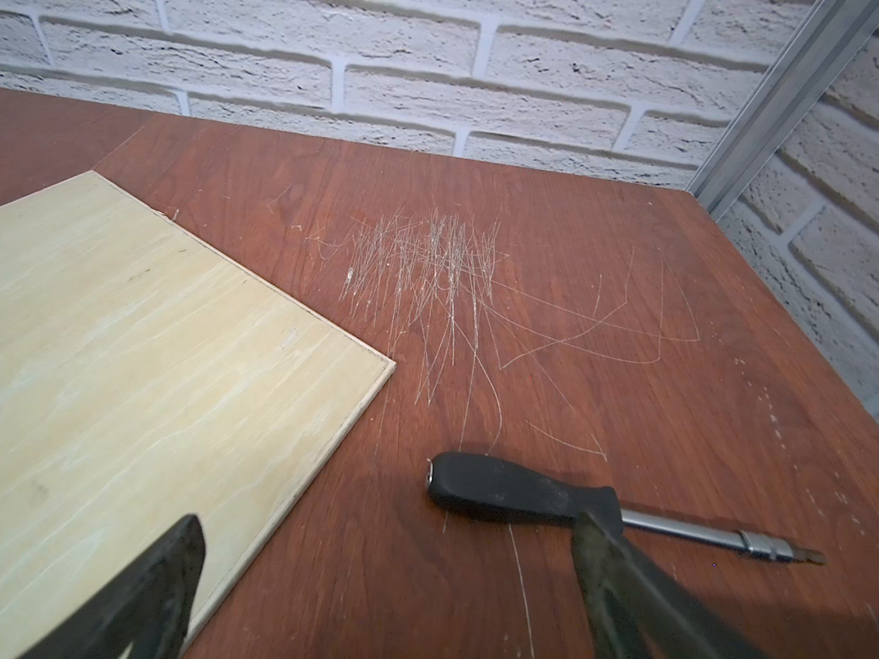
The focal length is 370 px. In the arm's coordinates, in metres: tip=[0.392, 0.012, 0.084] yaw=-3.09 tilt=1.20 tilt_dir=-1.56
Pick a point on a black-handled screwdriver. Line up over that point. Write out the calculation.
Black-handled screwdriver: pixel (515, 488)
Where the gripper would land: (373, 588)
Offset right in the image ≈ 0.061 m
Offset up in the image ≈ 0.034 m
Image right, in the arm's axes = (cos(yaw), sin(yaw)) = (cos(-3.09), sin(-3.09)) = (-0.999, -0.052)
Image up, in the arm's axes = (-sin(yaw), cos(yaw)) = (0.052, -0.999)
Move = offset right * image right + offset up * image up = 0.061 * (-0.999, -0.052) + 0.034 * (0.052, -0.999) = (-0.059, -0.037) m
Target = tip + move = (0.392, 0.012) + (-0.059, -0.037) = (0.333, -0.025) m
Distance to move = sqrt((-0.059)^2 + (-0.037)^2) = 0.070 m
Lined up already (within 0.02 m)? 0.070 >= 0.02, so no
